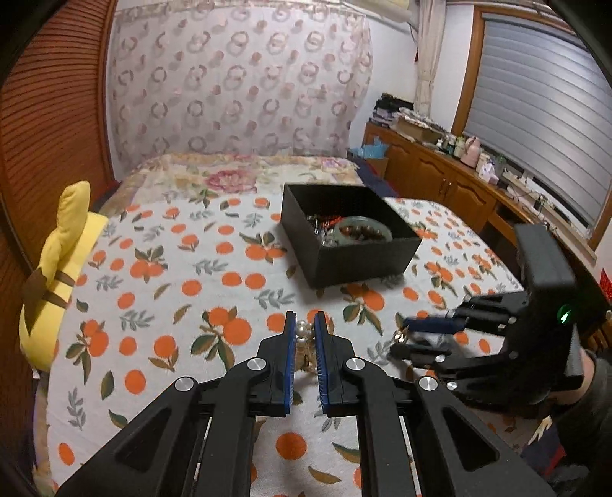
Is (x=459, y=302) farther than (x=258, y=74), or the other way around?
(x=258, y=74)

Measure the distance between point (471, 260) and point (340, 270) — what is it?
27.4 centimetres

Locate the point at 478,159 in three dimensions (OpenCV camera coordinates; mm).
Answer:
(1280, -747, 1275)

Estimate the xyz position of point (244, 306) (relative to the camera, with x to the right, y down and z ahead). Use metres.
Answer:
(-0.057, 0.043, 0.209)

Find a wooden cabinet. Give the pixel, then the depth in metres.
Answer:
(439, 176), 1.387 metres

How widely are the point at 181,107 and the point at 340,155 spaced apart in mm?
1556

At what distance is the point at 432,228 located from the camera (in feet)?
1.285

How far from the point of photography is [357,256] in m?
0.223

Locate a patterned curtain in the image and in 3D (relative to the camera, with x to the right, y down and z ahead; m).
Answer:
(237, 84), at (-0.559, -1.444, 1.471)

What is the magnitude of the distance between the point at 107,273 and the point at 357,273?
287 millimetres

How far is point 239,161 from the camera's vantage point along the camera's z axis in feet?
4.008

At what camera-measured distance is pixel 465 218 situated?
1244 millimetres

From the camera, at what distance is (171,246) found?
25.1cm

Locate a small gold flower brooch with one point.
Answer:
(400, 338)

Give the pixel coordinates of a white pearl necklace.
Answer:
(303,332)

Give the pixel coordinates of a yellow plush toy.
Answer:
(57,267)

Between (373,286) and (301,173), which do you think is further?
(301,173)

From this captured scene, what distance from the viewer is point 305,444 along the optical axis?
0.127 metres

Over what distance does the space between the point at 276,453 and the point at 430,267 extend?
29.1 centimetres

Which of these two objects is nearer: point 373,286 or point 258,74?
point 373,286

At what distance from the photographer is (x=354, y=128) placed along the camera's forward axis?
2047 millimetres

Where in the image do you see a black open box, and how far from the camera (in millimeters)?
[363, 252], 222 millimeters

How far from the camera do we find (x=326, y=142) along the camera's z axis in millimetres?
2045
